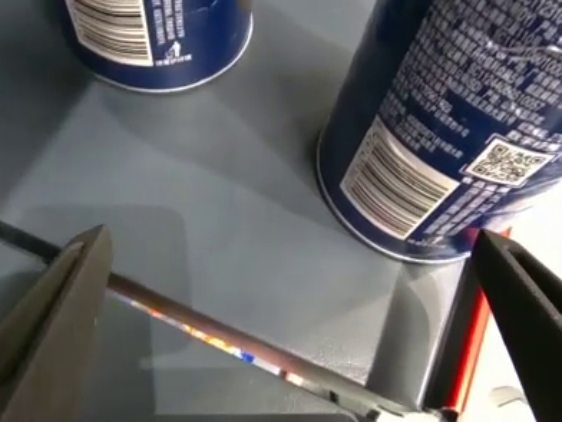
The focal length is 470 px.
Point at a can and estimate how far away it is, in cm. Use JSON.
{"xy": [154, 43], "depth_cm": 14.4}
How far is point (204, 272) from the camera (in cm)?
14.2
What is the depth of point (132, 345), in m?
0.134
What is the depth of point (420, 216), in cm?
12.5
